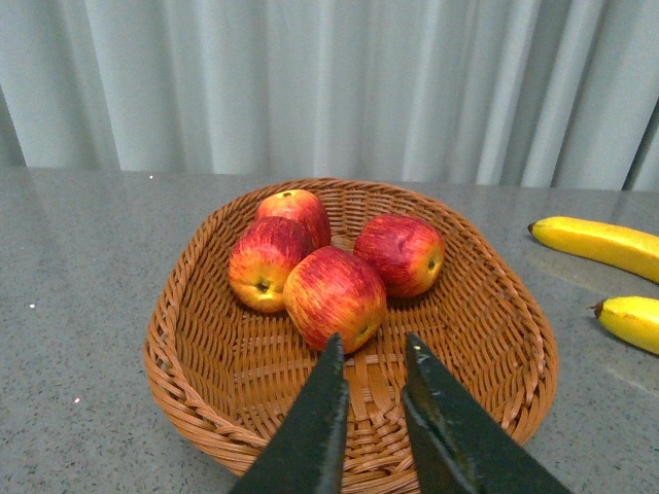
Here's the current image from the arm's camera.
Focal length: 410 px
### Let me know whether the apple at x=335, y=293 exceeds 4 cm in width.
Yes

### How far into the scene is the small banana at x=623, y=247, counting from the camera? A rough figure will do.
42 cm

